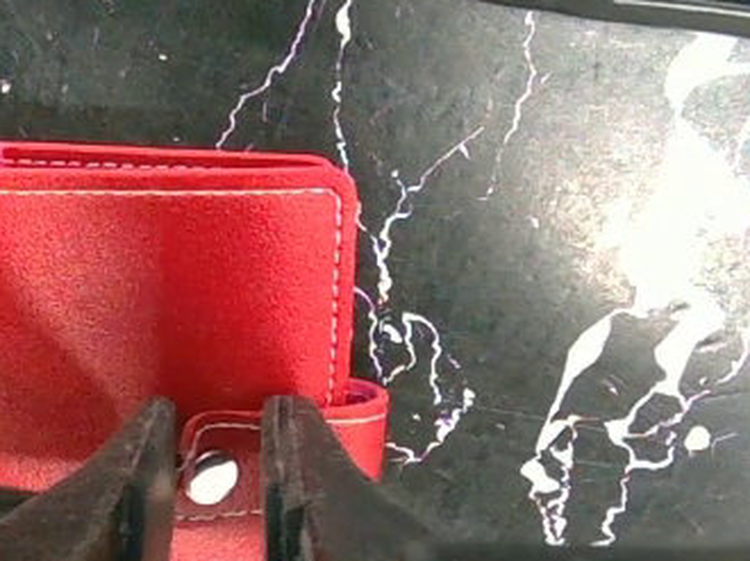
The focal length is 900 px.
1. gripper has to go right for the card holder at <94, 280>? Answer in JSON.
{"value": false}
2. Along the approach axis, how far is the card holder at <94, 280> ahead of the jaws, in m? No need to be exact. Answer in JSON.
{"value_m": 0.01}
